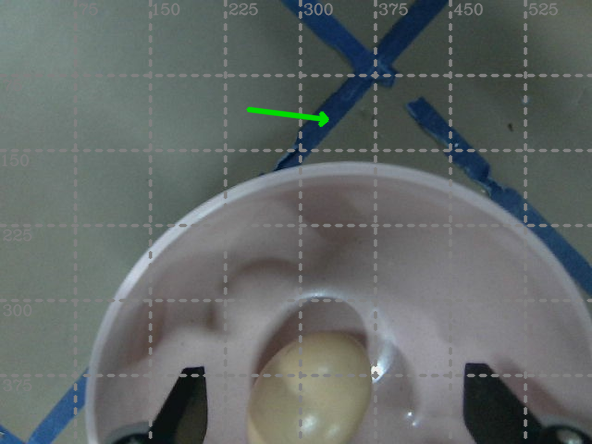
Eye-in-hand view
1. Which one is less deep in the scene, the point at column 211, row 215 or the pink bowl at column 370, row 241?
the point at column 211, row 215
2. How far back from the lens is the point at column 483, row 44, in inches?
6.9 inches
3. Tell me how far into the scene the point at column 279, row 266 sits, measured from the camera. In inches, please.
6.9 inches
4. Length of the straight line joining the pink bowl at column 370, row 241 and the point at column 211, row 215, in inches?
2.5 inches
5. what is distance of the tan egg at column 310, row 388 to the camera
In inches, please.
6.3 inches
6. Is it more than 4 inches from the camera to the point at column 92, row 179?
yes
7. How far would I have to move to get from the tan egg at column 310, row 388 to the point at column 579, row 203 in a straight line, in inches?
5.4 inches
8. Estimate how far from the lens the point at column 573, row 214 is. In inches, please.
7.3 inches
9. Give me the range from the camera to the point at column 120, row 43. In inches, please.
6.9 inches
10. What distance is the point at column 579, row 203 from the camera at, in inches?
7.2 inches
